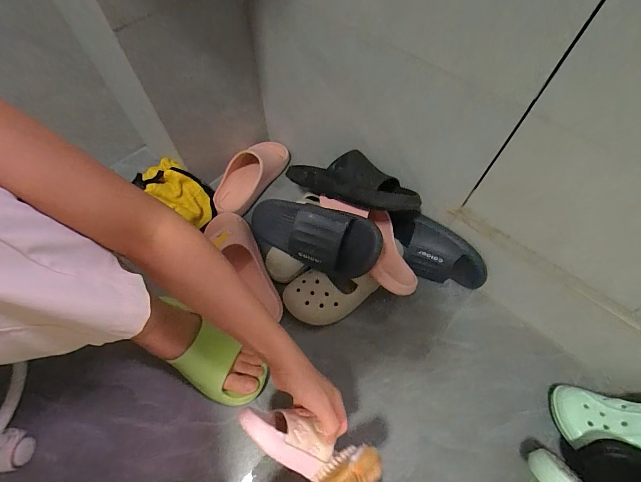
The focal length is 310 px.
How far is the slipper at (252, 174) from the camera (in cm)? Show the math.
Opposite edges: (281, 143), (218, 214)
Physical size parallel to the image plane: about 21.5 cm
Size in the image = sqrt((281 - 218)^2 + (214 - 143)^2) = 95 px
Depth = focal length * physical size / size in the image = 310 * 21.5 / 95 = 70.2 cm
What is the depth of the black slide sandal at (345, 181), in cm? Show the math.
Opposite edges: (290, 165), (421, 204)
Physical size parallel to the image plane: about 24.4 cm
Size in the image = sqrt((421 - 290)^2 + (204 - 165)^2) = 137 px
Depth = focal length * physical size / size in the image = 310 * 24.4 / 137 = 55.2 cm
